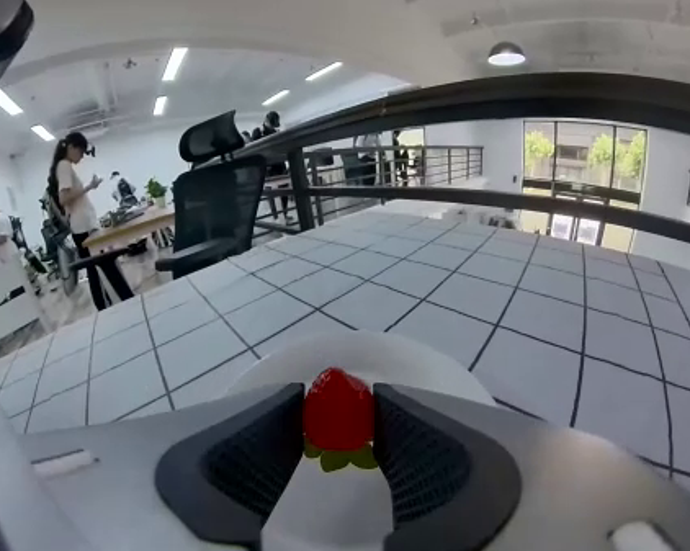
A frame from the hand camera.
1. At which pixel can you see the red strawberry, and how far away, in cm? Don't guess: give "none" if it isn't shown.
x=339, y=411, 9.5 cm
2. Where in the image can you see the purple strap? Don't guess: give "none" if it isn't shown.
none
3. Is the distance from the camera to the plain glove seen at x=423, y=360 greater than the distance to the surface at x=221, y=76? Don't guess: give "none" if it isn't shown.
none
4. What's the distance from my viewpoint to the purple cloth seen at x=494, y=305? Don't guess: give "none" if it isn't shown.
none
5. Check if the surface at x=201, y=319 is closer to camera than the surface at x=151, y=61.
yes
